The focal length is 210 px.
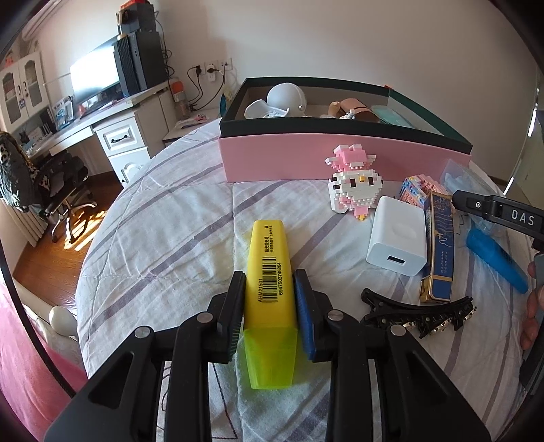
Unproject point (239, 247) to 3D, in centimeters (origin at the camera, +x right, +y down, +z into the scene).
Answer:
(-1.8, 1.6, 13.6)

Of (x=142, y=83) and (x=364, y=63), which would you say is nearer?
(x=142, y=83)

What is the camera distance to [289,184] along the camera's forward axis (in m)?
0.180

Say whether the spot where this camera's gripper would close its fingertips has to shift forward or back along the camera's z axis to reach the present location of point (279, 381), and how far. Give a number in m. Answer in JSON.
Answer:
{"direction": "back", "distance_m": 0.056}

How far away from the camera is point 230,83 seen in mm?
1095

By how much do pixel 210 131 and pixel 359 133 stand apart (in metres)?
0.208

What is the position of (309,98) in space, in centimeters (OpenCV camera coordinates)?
(7.7, -22.6, 32.5)

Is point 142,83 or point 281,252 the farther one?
point 142,83

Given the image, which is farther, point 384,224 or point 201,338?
point 384,224

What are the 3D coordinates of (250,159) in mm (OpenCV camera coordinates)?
(-14, -55, 172)

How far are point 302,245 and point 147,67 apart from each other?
4.072ft

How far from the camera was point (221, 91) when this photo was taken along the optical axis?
3.673ft

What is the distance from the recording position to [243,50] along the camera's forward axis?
92.9cm

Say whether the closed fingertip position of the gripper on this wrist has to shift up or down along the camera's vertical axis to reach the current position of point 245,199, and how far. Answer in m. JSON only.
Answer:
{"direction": "up", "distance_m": 0.054}

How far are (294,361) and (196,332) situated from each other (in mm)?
53

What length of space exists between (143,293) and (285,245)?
0.097 metres

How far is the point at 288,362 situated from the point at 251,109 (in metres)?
0.204

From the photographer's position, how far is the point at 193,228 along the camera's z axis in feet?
0.487

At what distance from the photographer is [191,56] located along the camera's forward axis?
3.051 feet

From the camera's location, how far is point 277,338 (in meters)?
0.081

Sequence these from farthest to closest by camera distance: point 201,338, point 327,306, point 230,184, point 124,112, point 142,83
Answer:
1. point 142,83
2. point 124,112
3. point 230,184
4. point 327,306
5. point 201,338

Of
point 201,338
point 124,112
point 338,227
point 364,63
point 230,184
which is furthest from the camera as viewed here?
point 364,63

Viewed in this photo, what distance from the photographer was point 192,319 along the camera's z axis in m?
0.072

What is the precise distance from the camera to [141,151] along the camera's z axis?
2.837 ft

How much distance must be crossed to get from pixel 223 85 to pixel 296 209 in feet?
4.274

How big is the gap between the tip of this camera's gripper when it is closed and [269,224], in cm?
3.5

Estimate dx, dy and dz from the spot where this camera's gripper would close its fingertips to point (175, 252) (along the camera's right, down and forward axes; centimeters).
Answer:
(-6.3, -1.5, 0.4)
